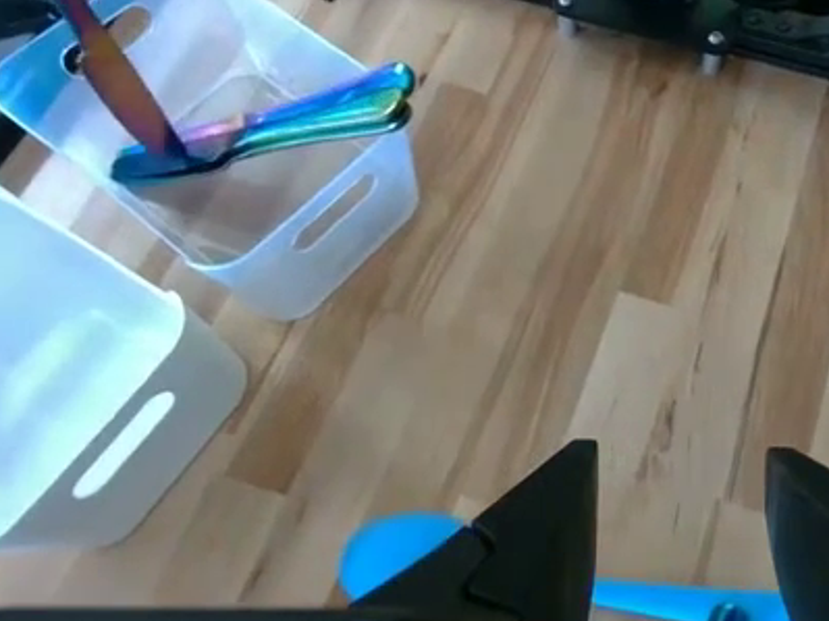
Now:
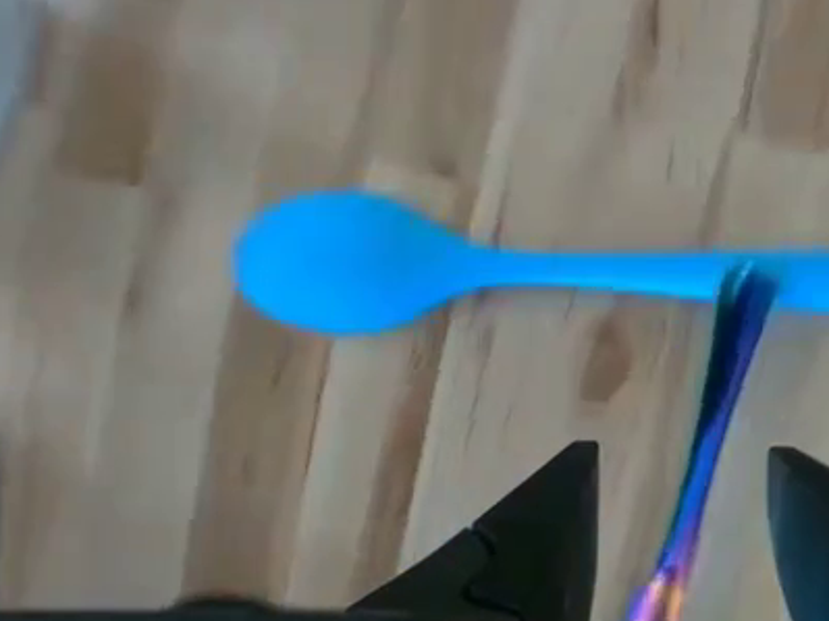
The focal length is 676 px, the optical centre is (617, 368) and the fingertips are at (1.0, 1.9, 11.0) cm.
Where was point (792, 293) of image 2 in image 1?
out of view
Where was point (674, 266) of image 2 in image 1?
[675, 598]
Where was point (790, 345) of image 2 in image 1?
out of view
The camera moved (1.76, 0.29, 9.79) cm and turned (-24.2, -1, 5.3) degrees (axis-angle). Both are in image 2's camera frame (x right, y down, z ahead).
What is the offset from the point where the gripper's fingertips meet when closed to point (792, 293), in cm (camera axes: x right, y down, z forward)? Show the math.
Same point in image 1: out of view, so can't triangulate
Depth by eye ~ 25.7 cm
Right of the camera = (x - centre x) * depth / focal length = (792 - 617) * 25.7 / 676 = 6.7 cm
Down from the camera = (y - centre y) * depth / focal length = (293 - 368) * 25.7 / 676 = -2.9 cm
Offset = (right, down, depth) - fingertips = (6.7, -2.9, 25.7) - (1.0, 1.9, 11.0) = (5.7, -4.8, 14.7) cm
Would the fingertips close on that exact spot? no
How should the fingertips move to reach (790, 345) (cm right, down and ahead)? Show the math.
Same point in image 1: out of view, so can't triangulate
Depth by eye ~ 26.9 cm
Right of the camera = (x - centre x) * depth / focal length = (790 - 617) * 26.9 / 676 = 6.9 cm
Down from the camera = (y - centre y) * depth / focal length = (345 - 368) * 26.9 / 676 = -0.9 cm
Offset = (right, down, depth) - fingertips = (6.9, -0.9, 26.9) - (1.0, 1.9, 11.0) = (5.9, -2.8, 15.9) cm
Would the fingertips close on that exact spot? no
